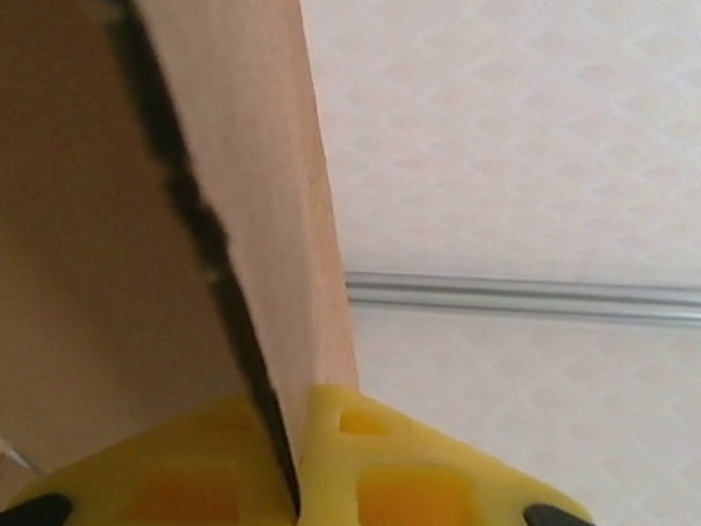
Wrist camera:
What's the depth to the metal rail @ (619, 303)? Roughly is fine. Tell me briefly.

822 mm from the camera.

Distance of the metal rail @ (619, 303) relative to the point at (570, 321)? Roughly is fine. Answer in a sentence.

The distance is about 57 mm.

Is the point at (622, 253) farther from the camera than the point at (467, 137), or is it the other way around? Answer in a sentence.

The point at (622, 253) is further away.

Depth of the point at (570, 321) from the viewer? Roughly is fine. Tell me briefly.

Looks like 843 mm.

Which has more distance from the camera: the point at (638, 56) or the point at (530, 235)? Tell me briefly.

The point at (530, 235), by depth.

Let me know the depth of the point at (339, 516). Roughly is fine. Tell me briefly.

Somewhere near 64 mm.

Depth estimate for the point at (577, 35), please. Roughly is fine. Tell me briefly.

481 mm from the camera.

